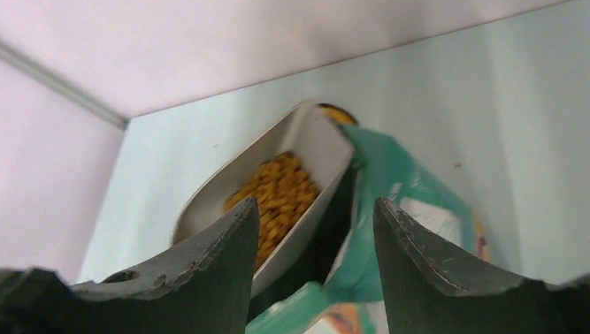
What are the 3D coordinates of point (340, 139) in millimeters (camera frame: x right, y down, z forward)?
(25, -15, 206)

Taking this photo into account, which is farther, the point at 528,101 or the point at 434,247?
the point at 528,101

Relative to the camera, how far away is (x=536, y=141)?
517 mm

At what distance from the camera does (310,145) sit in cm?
22.3

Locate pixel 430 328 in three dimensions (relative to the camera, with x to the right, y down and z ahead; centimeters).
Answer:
(2.6, 3.2, 7.3)

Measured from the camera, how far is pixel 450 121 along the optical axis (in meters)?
0.59

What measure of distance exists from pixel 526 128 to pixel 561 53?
0.14m

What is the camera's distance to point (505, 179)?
51.8 cm

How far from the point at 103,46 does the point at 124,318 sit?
88.6 centimetres

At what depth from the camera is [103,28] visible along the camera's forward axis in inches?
29.98

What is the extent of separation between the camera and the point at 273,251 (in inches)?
7.75

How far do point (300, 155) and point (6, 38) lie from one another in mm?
886

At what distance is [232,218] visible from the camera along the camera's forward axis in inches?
4.54

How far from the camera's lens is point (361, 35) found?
69.9cm

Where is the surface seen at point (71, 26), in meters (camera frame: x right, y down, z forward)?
(-0.440, -0.278, 0.766)

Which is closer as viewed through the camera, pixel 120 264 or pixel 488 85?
pixel 488 85

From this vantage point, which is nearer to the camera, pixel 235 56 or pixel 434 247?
pixel 434 247

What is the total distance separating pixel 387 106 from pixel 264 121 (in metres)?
0.27

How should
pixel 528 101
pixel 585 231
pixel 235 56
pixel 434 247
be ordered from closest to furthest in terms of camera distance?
pixel 434 247
pixel 585 231
pixel 528 101
pixel 235 56

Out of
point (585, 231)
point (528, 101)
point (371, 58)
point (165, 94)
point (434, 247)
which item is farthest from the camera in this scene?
point (165, 94)

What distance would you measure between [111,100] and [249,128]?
419 millimetres

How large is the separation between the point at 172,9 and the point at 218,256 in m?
0.71

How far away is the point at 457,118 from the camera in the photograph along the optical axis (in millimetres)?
591
